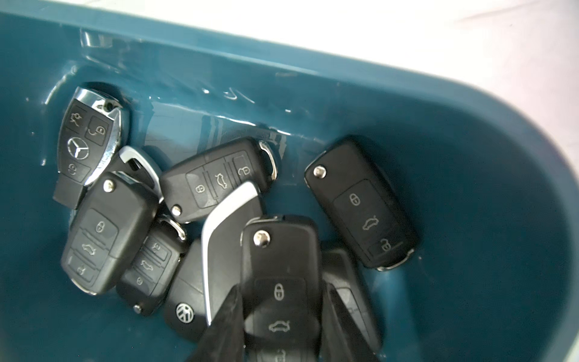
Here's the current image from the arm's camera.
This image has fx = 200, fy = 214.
### Please work out how wide the black car key at (350,189) is. Answer in inches.
1.3 inches wide.

### Which has the larger distance to the camera, the black car key at (350,189) or the three-button flip key at (280,284)?
The black car key is the more distant one.

### Tell me the distance between the three-button flip key at (280,284) and the black car key at (350,189). Answer in inches.
Somewhere around 2.1 inches.

### From end to end, how long is the black car key at (350,189) in inches?
About 2.6 inches.

